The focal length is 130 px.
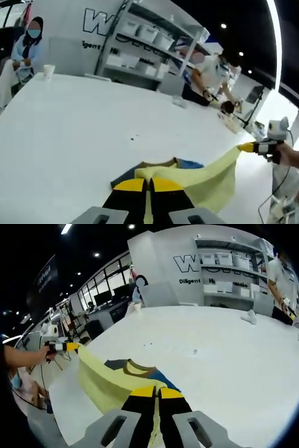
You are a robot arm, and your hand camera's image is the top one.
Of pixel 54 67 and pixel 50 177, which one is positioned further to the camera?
pixel 54 67

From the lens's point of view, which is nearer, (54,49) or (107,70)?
(54,49)

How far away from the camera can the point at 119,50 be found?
7.060ft

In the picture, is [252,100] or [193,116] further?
[252,100]

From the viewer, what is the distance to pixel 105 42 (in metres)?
2.04

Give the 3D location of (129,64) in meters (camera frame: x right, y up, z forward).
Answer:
(-0.363, 0.860, 2.183)

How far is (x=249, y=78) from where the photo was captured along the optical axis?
166.92 inches

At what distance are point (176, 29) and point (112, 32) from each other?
1.20m

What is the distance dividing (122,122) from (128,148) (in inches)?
5.30

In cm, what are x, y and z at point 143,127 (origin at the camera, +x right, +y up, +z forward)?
(-2.3, -5.9, 50.1)

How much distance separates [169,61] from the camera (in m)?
2.87

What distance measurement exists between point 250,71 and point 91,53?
227.96 inches

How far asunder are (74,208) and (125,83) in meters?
2.60

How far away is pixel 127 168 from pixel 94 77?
1.05 metres

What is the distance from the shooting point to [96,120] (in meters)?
0.41

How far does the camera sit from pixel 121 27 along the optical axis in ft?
5.14

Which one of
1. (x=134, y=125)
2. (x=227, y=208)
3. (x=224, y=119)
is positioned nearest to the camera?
(x=227, y=208)

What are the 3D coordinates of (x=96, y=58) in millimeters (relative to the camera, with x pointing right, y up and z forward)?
(-996, 1019, 2112)

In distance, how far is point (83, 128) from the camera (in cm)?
34.8

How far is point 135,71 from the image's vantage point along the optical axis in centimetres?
206.3

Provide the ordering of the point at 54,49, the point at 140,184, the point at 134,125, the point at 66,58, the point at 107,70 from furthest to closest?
the point at 107,70 → the point at 66,58 → the point at 54,49 → the point at 134,125 → the point at 140,184

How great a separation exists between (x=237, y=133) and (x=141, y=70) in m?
1.91

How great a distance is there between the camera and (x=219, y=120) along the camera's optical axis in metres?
1.23
